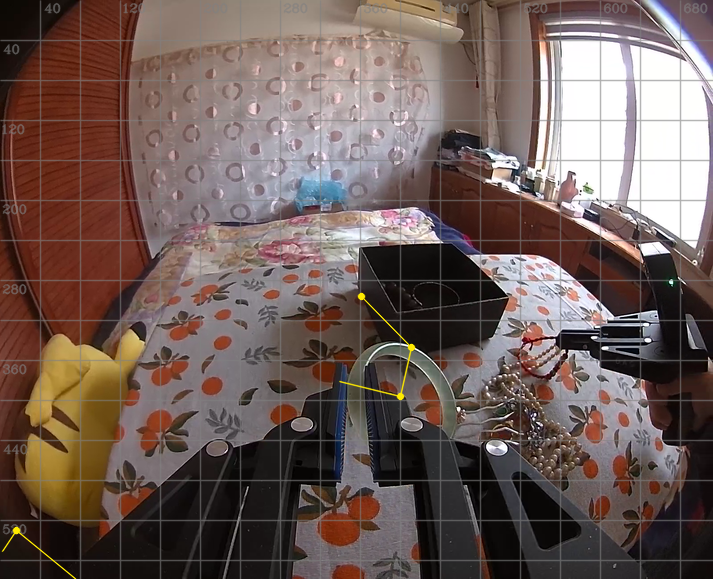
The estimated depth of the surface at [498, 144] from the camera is 5.6 ft.
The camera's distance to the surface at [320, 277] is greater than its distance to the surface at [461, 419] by 0.6 ft.
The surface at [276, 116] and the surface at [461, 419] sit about 6.9 ft from each other.
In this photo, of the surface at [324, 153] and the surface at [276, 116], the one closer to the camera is the surface at [276, 116].
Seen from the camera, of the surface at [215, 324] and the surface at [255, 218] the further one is the surface at [255, 218].
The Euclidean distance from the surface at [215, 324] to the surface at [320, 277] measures 0.5 ft.
